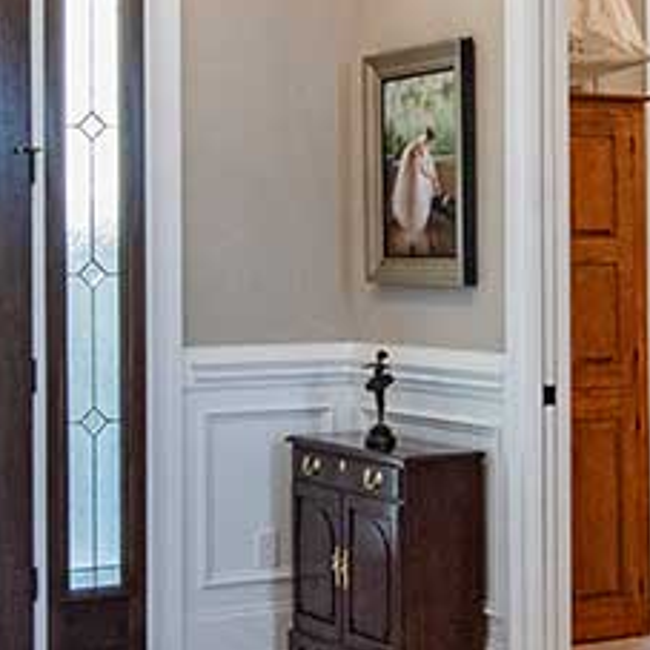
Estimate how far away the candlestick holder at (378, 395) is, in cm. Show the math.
Edges: (380, 347), (380, 452)
Real size ≈ 33.3 cm
Size in the image = 452 - 347 = 105 px
Focal length ≈ 1640 px
Depth = focal length × real size / size in the image = 1640 × 33.3 / 105 = 520.1 cm
